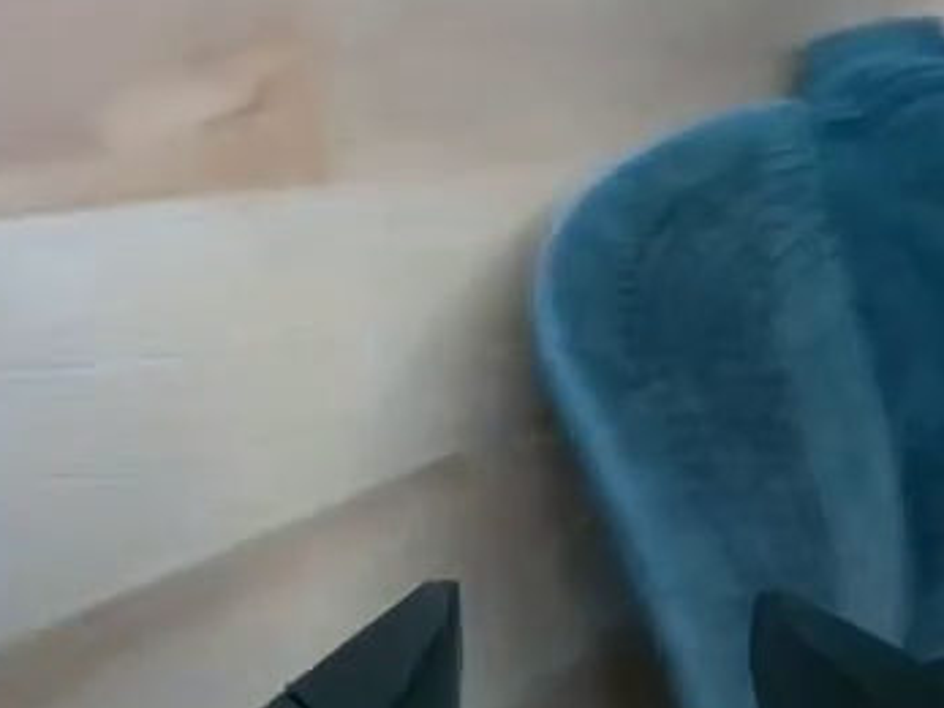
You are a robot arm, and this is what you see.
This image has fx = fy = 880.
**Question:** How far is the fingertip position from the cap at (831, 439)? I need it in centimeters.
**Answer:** 9.4 centimeters.

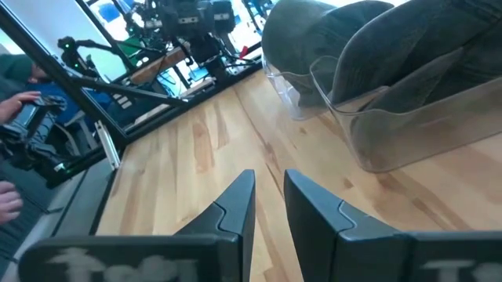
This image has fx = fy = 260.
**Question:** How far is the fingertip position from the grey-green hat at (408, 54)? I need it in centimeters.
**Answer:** 22.9 centimeters.

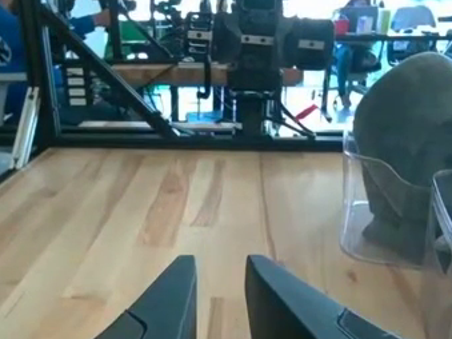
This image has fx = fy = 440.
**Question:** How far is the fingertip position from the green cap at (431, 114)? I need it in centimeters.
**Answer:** 40.2 centimeters.

